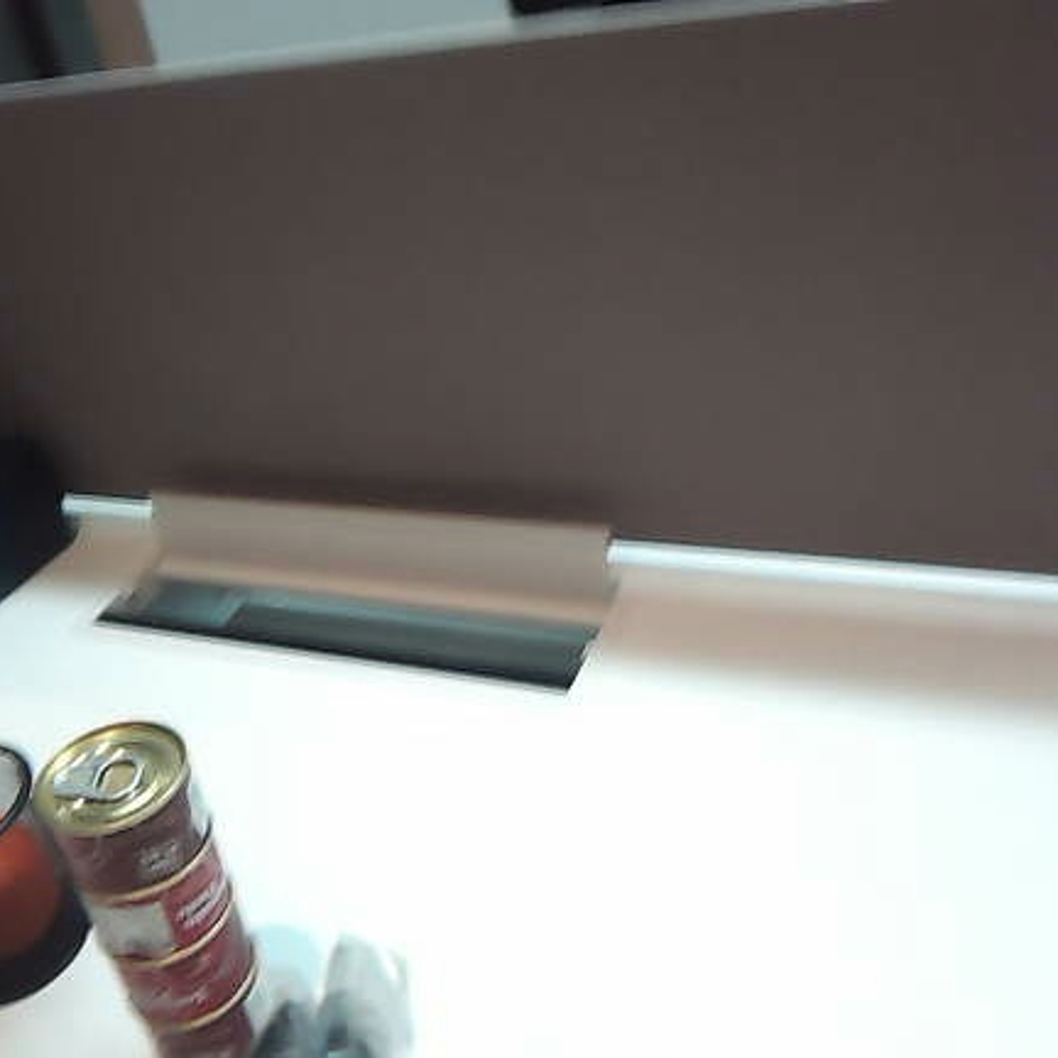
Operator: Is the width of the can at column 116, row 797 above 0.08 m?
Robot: no
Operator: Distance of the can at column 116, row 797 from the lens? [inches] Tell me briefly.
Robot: The depth of the can at column 116, row 797 is 15.4 in.
